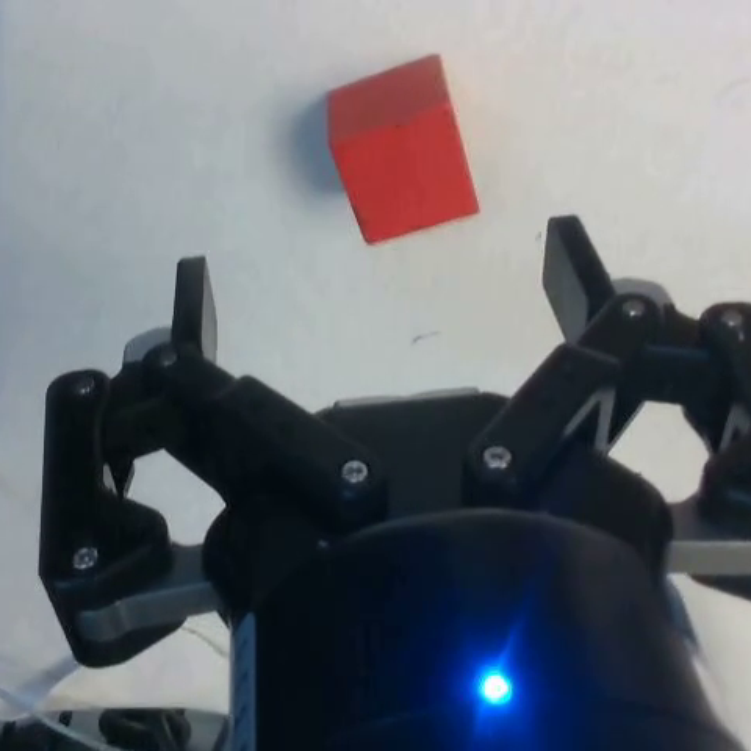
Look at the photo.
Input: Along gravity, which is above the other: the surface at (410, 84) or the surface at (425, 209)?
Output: The surface at (425, 209).
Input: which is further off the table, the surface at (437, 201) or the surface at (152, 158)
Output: The surface at (437, 201).
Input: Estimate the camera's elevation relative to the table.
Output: 400 mm.
